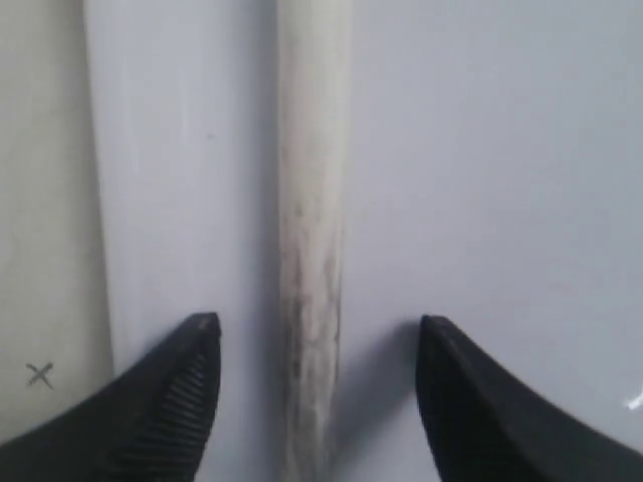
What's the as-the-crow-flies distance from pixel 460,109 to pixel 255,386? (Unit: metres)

~0.088 metres

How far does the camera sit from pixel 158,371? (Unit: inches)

~3.4 inches

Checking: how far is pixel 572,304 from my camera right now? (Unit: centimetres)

~12.8 centimetres

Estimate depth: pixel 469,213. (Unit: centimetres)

~11.9 centimetres

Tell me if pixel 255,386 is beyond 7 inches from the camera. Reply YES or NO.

NO

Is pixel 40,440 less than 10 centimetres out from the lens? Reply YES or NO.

YES

